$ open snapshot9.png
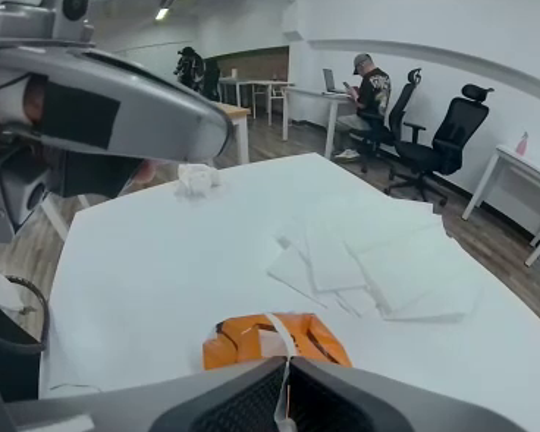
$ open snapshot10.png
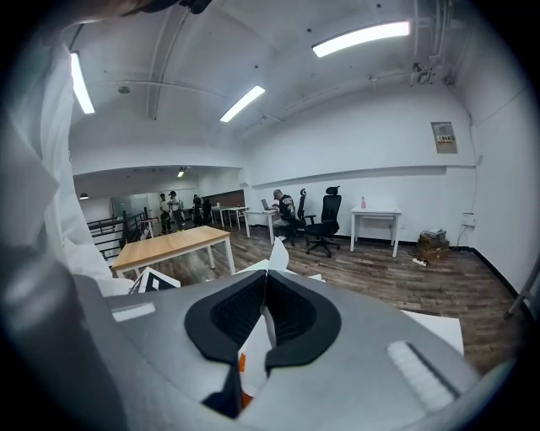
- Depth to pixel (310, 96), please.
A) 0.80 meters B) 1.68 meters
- B
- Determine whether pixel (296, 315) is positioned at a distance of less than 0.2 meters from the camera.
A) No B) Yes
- B
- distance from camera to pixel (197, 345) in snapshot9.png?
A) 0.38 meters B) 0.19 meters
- B
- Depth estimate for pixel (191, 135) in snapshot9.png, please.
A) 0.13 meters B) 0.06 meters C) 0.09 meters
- C
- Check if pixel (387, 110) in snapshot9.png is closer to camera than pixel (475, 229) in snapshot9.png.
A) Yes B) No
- B
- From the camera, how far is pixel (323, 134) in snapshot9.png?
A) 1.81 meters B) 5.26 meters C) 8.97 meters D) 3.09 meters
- D
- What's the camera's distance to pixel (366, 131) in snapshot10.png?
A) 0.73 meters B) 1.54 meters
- B
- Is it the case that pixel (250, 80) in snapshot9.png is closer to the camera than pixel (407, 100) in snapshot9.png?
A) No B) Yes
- A
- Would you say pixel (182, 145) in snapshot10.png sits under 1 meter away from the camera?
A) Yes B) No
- B
